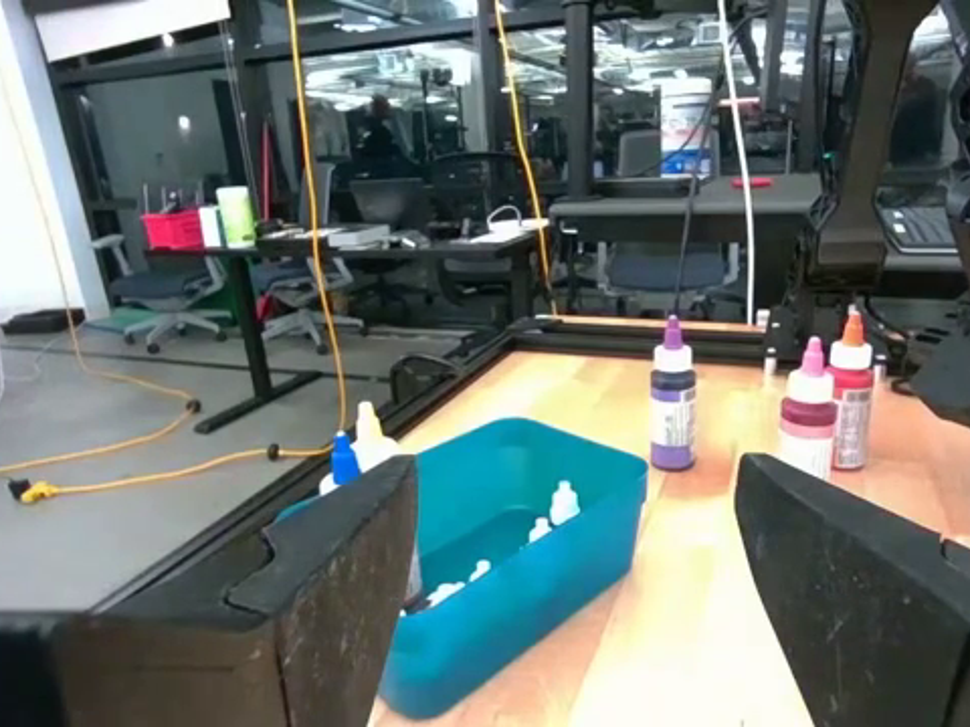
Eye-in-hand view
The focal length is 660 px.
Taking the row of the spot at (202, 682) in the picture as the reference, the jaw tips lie above it.
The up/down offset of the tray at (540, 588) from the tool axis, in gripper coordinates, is 16cm down.
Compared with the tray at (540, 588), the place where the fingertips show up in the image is higher.
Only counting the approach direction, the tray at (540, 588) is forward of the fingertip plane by 17cm.
